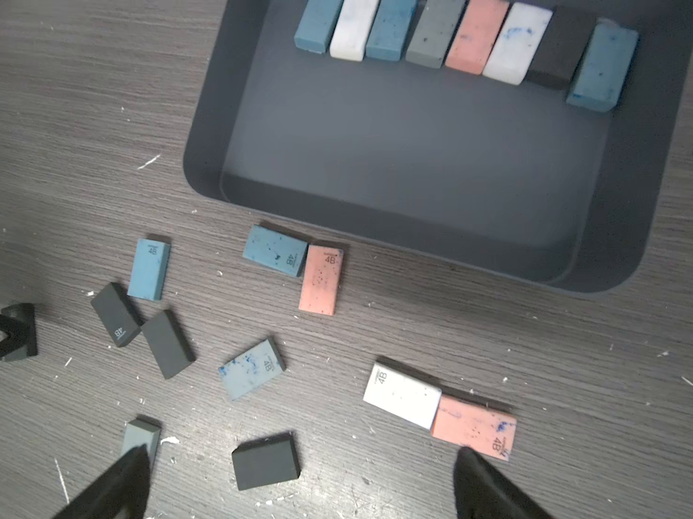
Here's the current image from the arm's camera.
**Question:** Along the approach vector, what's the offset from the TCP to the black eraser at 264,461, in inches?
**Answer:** Close to 3.2 inches.

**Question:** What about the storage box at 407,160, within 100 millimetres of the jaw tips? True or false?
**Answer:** false

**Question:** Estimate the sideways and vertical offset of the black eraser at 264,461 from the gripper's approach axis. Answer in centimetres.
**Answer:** Move the gripper 3.3 centimetres to the left and 11.5 centimetres down.

